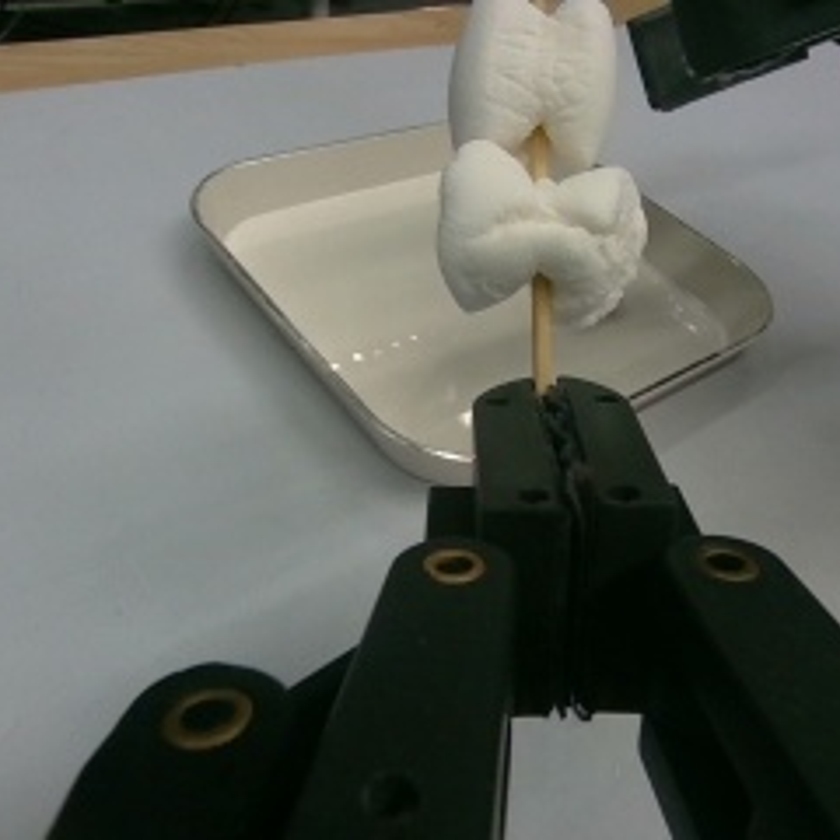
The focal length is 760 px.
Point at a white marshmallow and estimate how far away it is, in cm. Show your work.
Position in the image: (537, 61)
Opposite edges: (449, 89), (614, 89)
Size in pixels = 614 - 449 = 165 px
True size ≈ 3.1 cm
Depth = focal length × true size / size in pixels = 760 × 3.1 / 165 = 14.3 cm
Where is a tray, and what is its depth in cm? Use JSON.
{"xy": [316, 218], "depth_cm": 27.0}
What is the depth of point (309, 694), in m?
0.064
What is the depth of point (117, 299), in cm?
22.8
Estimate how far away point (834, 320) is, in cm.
28.1
